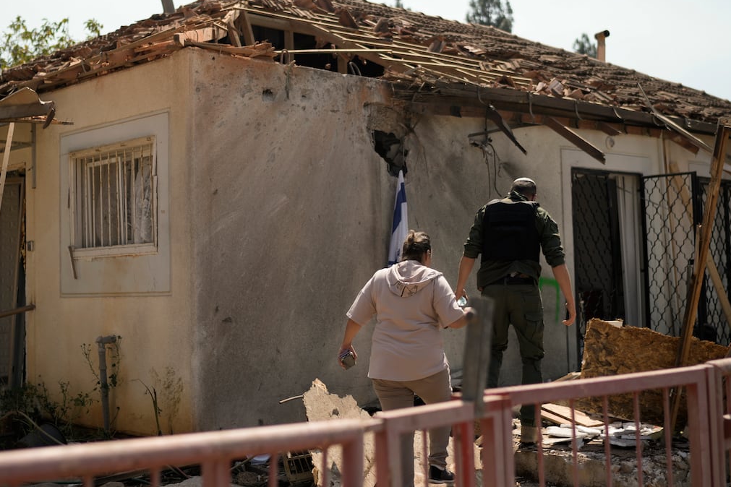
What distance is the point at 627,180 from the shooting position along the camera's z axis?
34.5 ft

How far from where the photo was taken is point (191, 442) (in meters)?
1.88

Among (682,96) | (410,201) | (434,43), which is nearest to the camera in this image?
(410,201)

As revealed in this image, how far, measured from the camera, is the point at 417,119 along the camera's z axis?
822 centimetres

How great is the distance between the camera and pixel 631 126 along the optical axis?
1013 centimetres

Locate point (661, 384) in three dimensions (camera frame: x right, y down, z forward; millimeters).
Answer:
(962, 456, 3119)

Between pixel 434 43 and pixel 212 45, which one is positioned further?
pixel 434 43

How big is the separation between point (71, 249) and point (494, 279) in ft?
12.3

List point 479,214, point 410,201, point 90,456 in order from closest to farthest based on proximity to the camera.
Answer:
point 90,456, point 479,214, point 410,201

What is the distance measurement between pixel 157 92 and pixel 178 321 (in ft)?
5.85

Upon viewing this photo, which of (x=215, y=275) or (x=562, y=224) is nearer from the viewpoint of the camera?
(x=215, y=275)

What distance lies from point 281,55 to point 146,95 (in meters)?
1.18

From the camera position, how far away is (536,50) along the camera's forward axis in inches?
505

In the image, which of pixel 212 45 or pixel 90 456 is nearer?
pixel 90 456

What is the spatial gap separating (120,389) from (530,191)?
11.8 feet

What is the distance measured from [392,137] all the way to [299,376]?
87.4 inches

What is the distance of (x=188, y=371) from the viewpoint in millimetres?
6754

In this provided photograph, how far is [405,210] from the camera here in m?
7.94

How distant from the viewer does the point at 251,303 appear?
23.2 feet

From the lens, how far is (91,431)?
7.63 meters

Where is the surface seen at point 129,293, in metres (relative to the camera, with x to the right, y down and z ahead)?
(-1.89, 0.40, 7.36)

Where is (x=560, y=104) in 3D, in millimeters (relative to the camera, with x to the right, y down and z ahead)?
(1780, -1275, 8527)

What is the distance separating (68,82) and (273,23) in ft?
6.19
